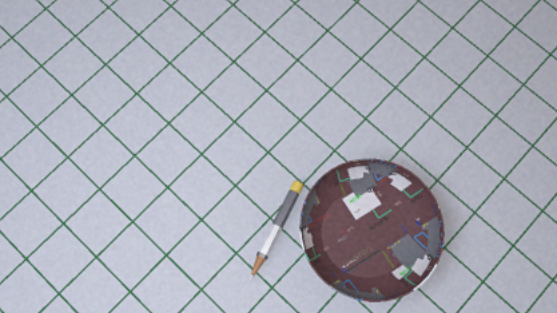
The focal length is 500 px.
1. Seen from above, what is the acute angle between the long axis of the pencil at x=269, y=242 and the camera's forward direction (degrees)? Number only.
22
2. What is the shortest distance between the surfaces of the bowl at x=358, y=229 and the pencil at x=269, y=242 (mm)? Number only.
19
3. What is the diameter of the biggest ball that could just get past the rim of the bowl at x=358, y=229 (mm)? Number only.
114
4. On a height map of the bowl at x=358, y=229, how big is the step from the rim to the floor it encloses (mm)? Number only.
29
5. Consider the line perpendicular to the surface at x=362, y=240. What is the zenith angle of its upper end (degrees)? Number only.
0
